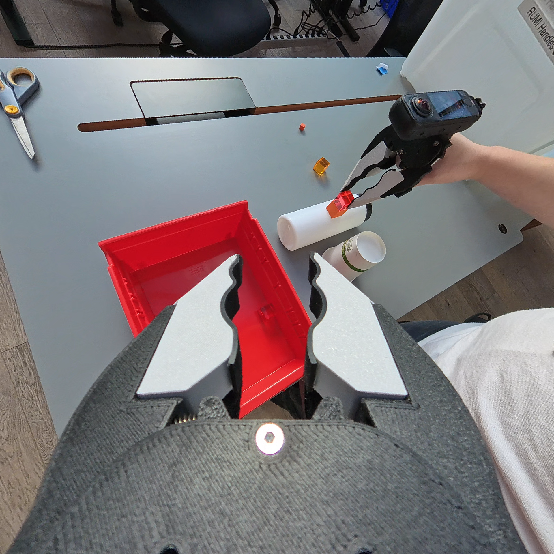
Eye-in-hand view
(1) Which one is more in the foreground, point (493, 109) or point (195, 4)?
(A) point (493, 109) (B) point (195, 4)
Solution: A
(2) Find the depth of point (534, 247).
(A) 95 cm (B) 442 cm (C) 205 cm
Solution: C
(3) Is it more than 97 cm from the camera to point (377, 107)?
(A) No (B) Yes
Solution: A
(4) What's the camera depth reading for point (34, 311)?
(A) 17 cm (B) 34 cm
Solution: B
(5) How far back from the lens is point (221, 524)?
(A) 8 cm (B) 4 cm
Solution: B
